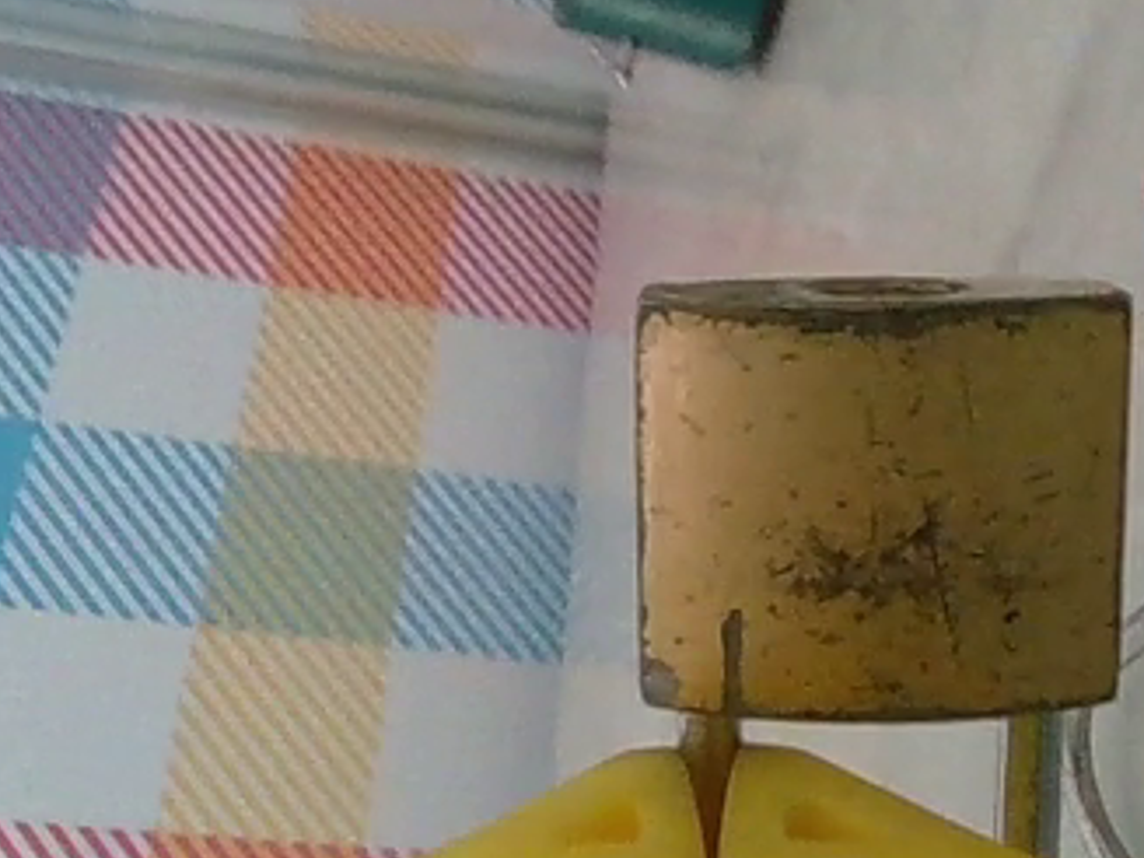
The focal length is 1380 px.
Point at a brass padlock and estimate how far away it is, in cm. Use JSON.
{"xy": [883, 492], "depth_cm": 8.0}
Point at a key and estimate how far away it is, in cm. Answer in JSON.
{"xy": [715, 765], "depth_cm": 8.5}
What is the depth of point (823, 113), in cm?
33.0
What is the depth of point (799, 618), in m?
0.081
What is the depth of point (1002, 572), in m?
0.081
